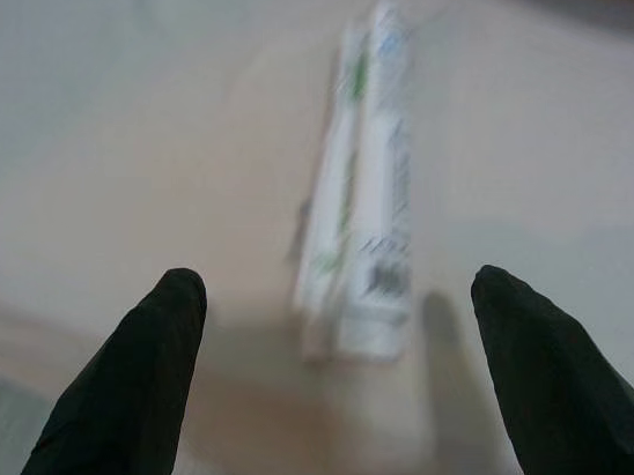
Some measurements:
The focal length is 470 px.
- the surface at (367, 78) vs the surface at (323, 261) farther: The surface at (367, 78).
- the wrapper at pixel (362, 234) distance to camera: 15.3 cm.
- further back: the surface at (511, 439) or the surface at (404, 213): The surface at (404, 213).
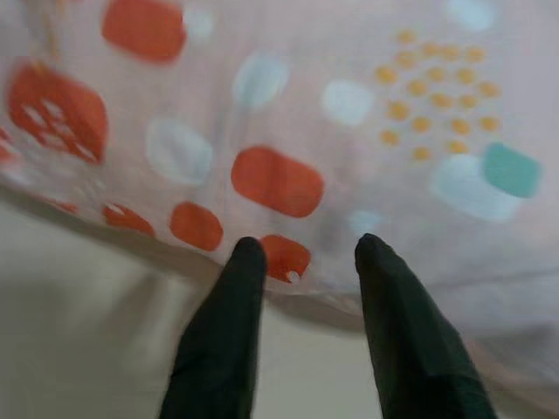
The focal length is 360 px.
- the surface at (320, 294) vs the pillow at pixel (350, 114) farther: The surface at (320, 294).
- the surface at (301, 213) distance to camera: 14.5 cm.
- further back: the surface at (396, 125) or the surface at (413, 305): The surface at (396, 125).
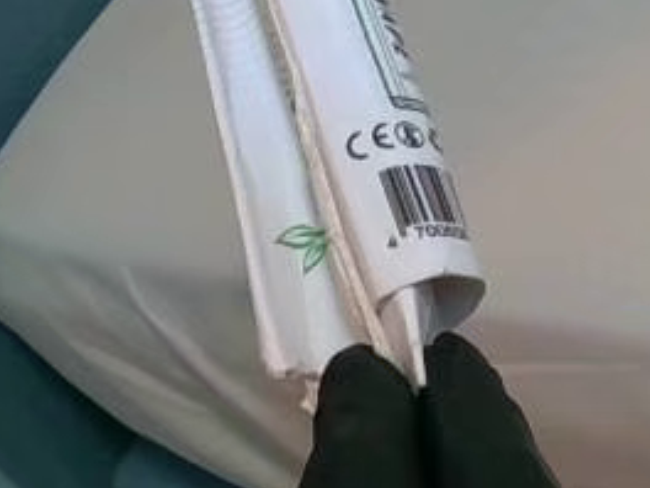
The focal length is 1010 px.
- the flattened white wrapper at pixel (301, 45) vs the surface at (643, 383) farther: The surface at (643, 383).
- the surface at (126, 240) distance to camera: 43.4 cm.
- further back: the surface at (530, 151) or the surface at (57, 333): The surface at (57, 333).
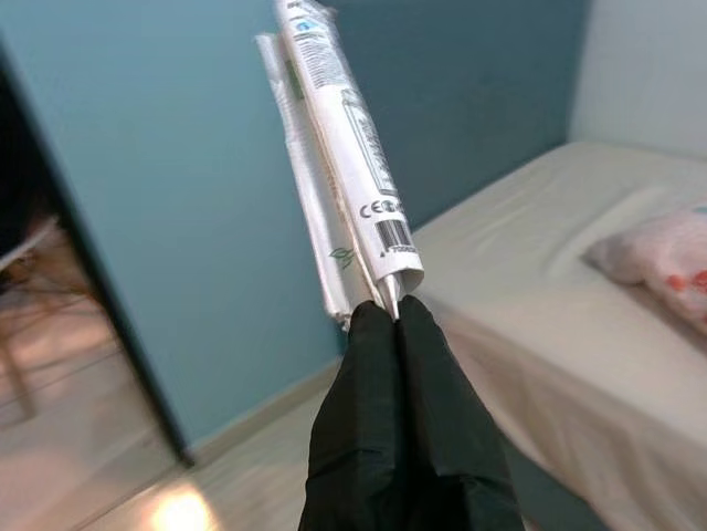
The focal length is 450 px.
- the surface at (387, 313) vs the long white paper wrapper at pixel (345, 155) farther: The long white paper wrapper at pixel (345, 155).
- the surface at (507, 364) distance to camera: 71.4 cm.
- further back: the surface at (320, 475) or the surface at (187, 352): The surface at (187, 352).
